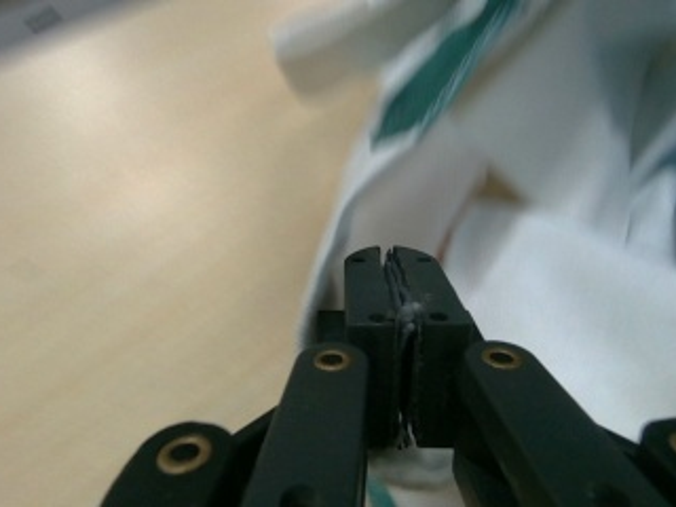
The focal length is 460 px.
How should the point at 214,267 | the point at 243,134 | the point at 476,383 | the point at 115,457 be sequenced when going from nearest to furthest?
the point at 476,383 → the point at 115,457 → the point at 214,267 → the point at 243,134

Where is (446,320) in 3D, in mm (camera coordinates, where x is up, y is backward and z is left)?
(-11, -78, -19)

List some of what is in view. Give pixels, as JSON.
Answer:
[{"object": "cloth", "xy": [579, 349]}]

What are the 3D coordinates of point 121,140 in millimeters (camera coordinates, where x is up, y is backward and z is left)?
(67, -273, 127)

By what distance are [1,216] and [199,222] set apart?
0.116m

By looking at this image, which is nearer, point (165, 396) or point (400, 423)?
point (400, 423)

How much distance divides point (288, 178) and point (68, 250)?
0.110m

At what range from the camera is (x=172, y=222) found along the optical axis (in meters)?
0.222

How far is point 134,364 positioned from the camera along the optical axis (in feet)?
0.580

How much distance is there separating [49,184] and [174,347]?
0.474ft

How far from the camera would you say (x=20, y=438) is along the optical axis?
166mm

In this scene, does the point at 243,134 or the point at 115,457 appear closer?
the point at 115,457

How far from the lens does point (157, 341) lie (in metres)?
0.182

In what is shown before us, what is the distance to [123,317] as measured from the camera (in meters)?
0.192

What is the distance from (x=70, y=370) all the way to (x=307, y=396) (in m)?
0.155

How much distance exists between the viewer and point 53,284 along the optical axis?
0.689ft

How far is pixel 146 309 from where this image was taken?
0.192 m

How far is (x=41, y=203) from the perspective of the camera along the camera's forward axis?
0.812 feet
